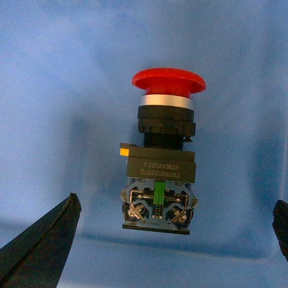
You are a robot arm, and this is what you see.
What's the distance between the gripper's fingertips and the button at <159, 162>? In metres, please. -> 0.017 metres.
